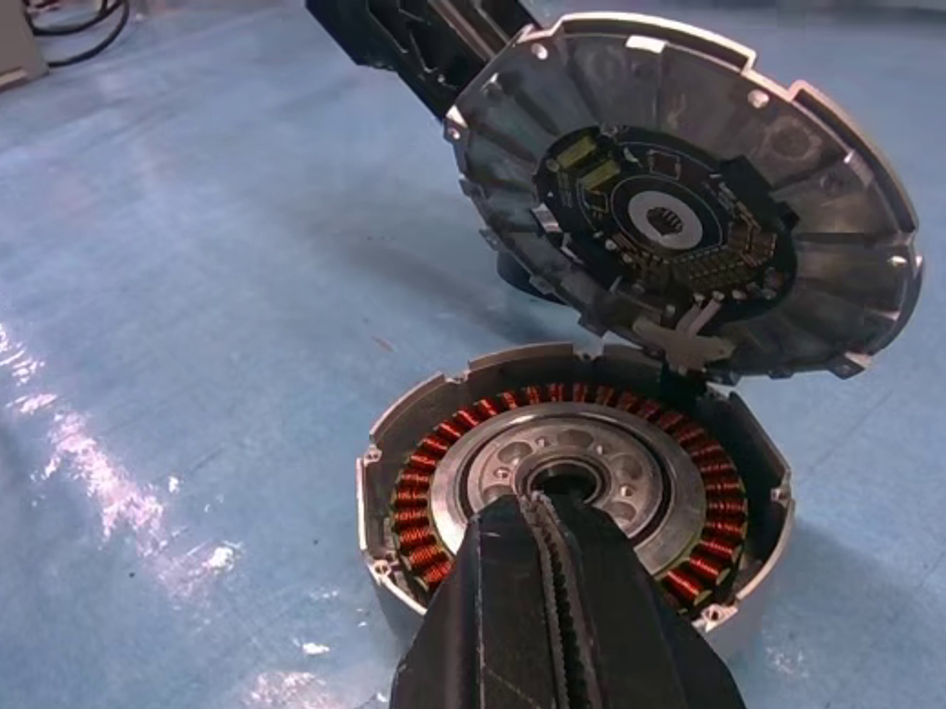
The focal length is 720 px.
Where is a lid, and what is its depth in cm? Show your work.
Position in the image: (701, 204)
Opposite edges: (502, 50), (879, 350)
Size in pixels = √((879 - 502)² + (350 - 50)²) = 482 px
Physical size ≈ 8.7 cm
Depth = focal length · physical size / size in pixels = 720 · 8.7 / 482 = 13.0 cm
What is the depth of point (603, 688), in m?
0.062
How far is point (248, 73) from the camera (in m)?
0.550
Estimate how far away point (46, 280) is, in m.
0.338
